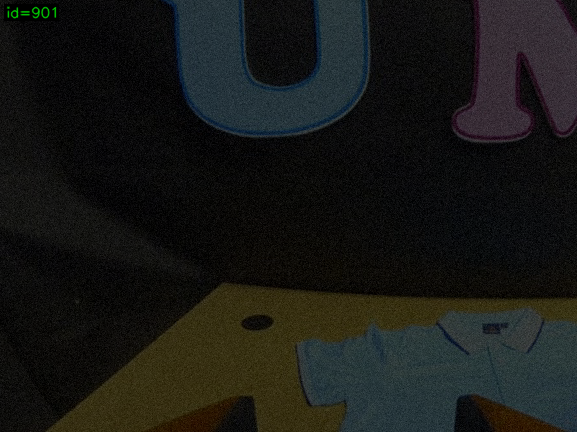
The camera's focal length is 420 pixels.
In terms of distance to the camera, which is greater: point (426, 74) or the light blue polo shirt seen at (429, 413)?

Point (426, 74)

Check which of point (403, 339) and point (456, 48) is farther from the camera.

Point (403, 339)

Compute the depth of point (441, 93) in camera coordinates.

About 0.498 m

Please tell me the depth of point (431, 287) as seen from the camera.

About 0.649 m

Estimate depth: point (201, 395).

About 0.472 m

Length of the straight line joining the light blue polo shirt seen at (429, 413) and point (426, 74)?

About 0.473 m

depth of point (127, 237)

About 0.742 m

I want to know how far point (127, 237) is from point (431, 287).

About 0.551 m

